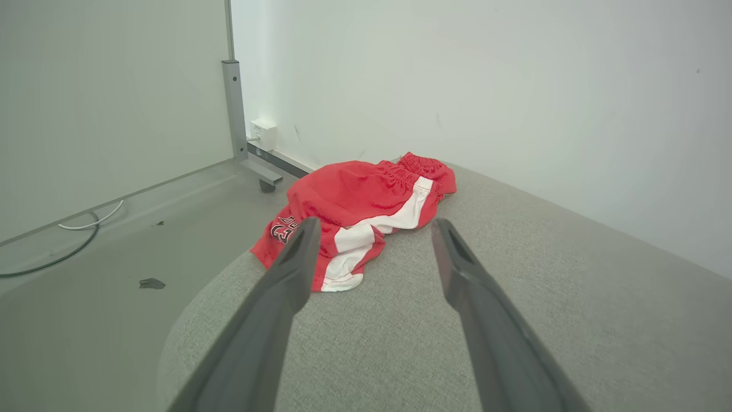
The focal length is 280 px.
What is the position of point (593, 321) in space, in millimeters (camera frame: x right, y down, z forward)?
(206, 115, 247)

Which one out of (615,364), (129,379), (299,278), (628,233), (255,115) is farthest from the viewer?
(255,115)

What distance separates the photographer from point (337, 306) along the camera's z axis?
9.68 inches

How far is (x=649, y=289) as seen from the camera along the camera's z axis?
11.40 inches

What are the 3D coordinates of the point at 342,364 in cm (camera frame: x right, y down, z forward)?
(-1.8, 12.7, 20.8)

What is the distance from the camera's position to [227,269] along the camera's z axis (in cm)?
28.1

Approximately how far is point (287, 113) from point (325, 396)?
88.7 centimetres

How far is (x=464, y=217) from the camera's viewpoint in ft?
1.197

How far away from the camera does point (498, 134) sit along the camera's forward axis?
2.024ft

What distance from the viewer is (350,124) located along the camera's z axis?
0.817 m

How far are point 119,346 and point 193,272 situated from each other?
0.618ft

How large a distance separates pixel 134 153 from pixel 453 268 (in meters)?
0.848

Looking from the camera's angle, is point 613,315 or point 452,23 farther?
point 452,23

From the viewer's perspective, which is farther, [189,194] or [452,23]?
[189,194]

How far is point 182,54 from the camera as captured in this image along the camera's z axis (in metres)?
0.676

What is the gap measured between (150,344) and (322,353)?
48.1cm

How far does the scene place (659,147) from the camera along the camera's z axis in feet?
1.581

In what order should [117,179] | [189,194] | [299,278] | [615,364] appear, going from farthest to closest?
[189,194]
[117,179]
[615,364]
[299,278]

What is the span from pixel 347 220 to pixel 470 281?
0.219 m

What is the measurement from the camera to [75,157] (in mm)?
575

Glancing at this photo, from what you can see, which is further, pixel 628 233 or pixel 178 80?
pixel 178 80

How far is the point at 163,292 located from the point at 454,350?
62.9 cm

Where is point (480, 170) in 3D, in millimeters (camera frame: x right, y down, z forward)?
(271, -61, 668)
